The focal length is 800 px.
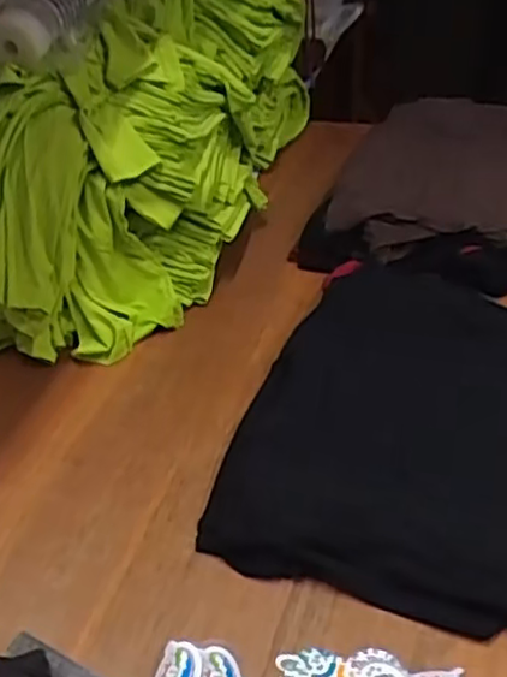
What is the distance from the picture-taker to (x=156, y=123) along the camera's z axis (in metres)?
1.08

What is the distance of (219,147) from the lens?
1217 mm

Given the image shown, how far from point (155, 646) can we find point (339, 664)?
17.6 cm

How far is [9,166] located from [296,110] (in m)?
0.75

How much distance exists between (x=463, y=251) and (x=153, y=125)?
1.603 ft

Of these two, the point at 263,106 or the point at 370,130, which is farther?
the point at 370,130

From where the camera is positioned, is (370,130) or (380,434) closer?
(380,434)

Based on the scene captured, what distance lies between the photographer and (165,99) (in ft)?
3.58

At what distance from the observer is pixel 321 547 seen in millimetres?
809

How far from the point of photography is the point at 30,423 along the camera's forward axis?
40.81 inches

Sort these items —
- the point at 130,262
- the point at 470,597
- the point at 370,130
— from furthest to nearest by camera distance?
the point at 370,130 → the point at 130,262 → the point at 470,597

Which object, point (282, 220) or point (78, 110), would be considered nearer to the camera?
point (78, 110)

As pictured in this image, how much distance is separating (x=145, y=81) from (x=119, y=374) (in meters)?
0.40

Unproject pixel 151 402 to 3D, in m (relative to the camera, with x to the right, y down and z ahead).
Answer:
(-0.133, 0.083, 1.041)

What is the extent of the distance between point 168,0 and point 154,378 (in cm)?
60.2

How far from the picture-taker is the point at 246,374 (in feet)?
3.60

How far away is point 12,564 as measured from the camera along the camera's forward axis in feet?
2.73

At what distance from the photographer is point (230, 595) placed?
0.81m

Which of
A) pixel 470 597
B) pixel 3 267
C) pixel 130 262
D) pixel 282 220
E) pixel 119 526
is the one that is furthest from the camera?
pixel 282 220

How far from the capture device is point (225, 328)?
1.16 meters

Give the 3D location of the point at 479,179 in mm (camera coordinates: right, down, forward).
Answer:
(442, -309, 1614)

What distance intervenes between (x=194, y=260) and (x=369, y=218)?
280mm

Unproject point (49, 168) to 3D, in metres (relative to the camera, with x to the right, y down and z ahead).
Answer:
(-0.264, -0.219, 1.038)
